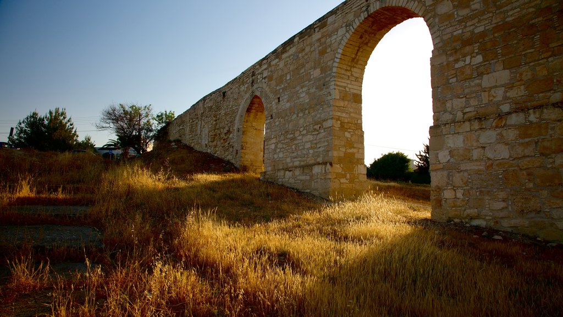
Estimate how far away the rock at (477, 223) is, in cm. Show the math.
Edge pixels: (470, 221), (486, 224)
True size: about 28.6 cm
Apparent size = sqrt((486 - 470)^2 + (224 - 221)^2) = 16 px
Focal length: about 300 px
Depth = focal length * true size / apparent size = 300 * 28.6 / 16 = 536.2 cm
